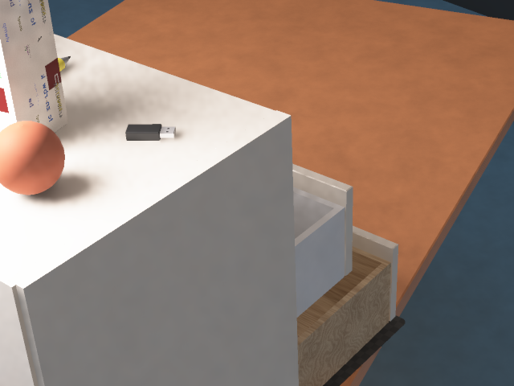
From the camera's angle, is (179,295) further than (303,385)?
No

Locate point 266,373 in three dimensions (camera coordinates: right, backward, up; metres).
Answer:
(0.009, -0.966, -0.177)

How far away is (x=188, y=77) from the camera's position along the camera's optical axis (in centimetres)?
185.9

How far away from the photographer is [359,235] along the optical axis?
3.891 feet

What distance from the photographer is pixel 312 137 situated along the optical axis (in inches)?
64.96

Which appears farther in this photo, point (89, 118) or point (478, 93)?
point (478, 93)

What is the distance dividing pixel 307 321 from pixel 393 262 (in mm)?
136

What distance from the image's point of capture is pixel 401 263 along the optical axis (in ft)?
4.425

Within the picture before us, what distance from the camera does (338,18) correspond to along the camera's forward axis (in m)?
2.065

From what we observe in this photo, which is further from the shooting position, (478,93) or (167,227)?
(478,93)

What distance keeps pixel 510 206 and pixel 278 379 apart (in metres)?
1.729

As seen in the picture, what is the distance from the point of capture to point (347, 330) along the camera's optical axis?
1.138m

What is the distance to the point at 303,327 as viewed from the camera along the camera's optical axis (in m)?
1.215

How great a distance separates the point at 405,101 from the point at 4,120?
1055mm

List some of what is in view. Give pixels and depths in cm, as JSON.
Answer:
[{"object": "plug", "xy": [148, 132], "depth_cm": 82.3}]

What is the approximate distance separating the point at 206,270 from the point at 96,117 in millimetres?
170

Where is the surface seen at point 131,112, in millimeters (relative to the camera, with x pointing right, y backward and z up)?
(-112, -873, 72)

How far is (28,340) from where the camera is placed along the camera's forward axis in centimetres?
69.7
